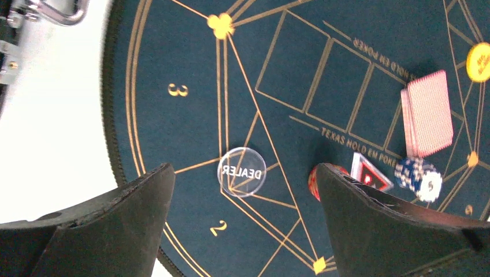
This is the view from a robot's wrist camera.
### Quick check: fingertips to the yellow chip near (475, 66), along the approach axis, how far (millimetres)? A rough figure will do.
~215 mm.

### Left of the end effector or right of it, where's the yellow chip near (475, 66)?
Right.

